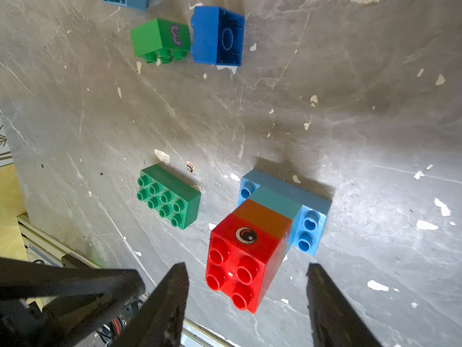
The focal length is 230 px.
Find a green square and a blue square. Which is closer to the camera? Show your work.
Green square: pixel (169, 196), depth ~ 21.7 cm
Blue square: pixel (217, 26), depth ~ 14.7 cm
Comparison: 14.7 < 21.7
Closer: blue square
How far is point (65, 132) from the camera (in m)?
0.33
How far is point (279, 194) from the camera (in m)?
0.16
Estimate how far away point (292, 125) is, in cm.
16.7
